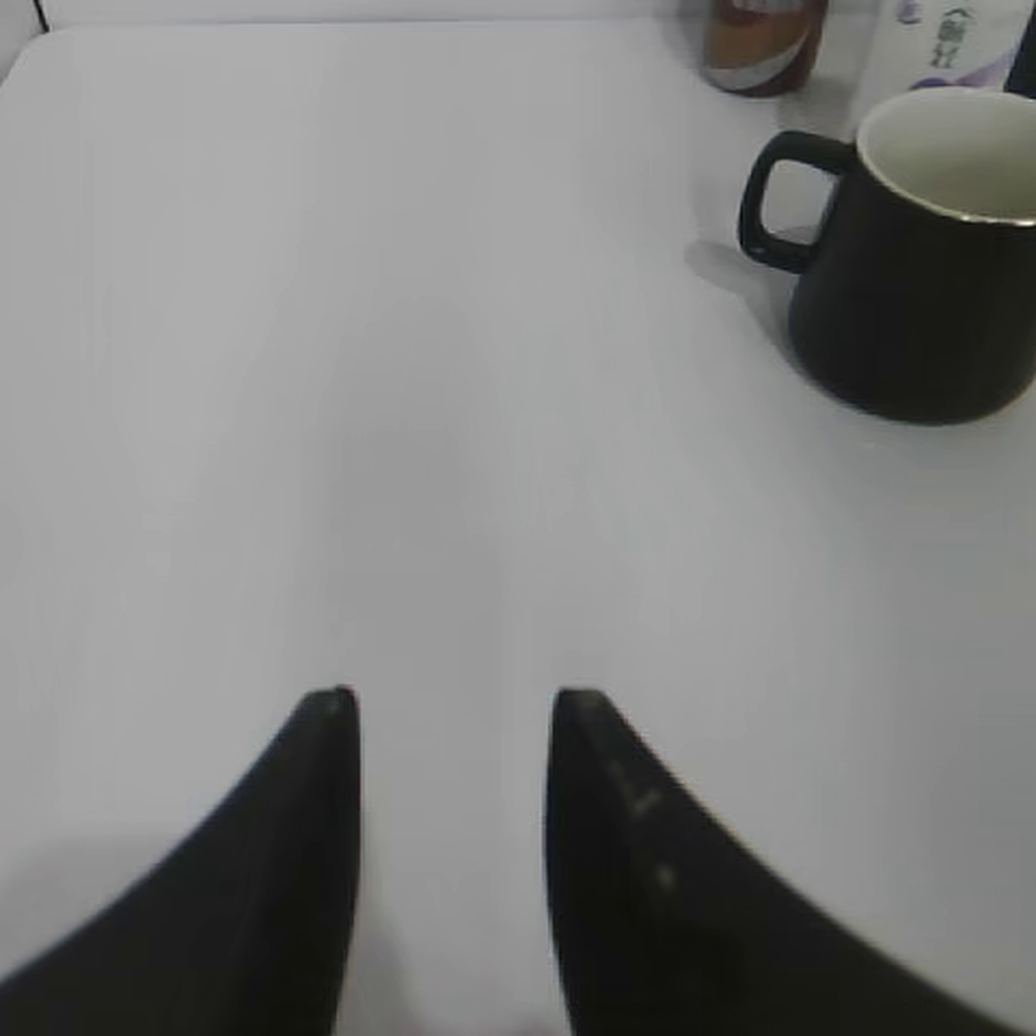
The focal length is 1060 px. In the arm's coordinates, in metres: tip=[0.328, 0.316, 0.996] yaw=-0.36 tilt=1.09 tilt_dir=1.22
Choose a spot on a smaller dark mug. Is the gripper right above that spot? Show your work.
Smaller dark mug: pixel (939, 270)
Going straight down, the gripper lands: below the picture
Gap right in the picture: about 0.158 m
Gap up in the picture: about 0.224 m
Picture right, in the arm's axes = (cos(yaw), sin(yaw)) = (cos(-0.36), sin(-0.36)) = (0.936, -0.352)
Picture up, in the arm's axes = (-sin(yaw), cos(yaw)) = (0.352, 0.936)
Move = gap right * picture right + gap up * picture up = 0.158 * (0.936, -0.352) + 0.224 * (0.352, 0.936) = (0.227, 0.154) m
Goal = tip + move = (0.328, 0.316) + (0.227, 0.154) = (0.555, 0.470) m
Distance to move = sqrt(0.227^2 + 0.154^2) = 0.274 m
Lined up (within 0.02 m)? 0.274 >= 0.02, so no
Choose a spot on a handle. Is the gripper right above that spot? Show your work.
Handle: pixel (821, 152)
Going straight down, the gripper lands: below the picture
Gap right in the picture: about 0.133 m
Gap up in the picture: about 0.284 m
Picture right, in the arm's axes = (cos(yaw), sin(yaw)) = (cos(-0.36), sin(-0.36)) = (0.936, -0.352)
Picture up, in the arm's axes = (-sin(yaw), cos(yaw)) = (0.352, 0.936)
Move = gap right * picture right + gap up * picture up = 0.133 * (0.936, -0.352) + 0.284 * (0.352, 0.936) = (0.224, 0.219) m
Goal = tip + move = (0.328, 0.316) + (0.224, 0.219) = (0.552, 0.535) m
Distance to move = sqrt(0.224^2 + 0.219^2) = 0.313 m
Lined up (within 0.02 m)? 0.313 >= 0.02, so no
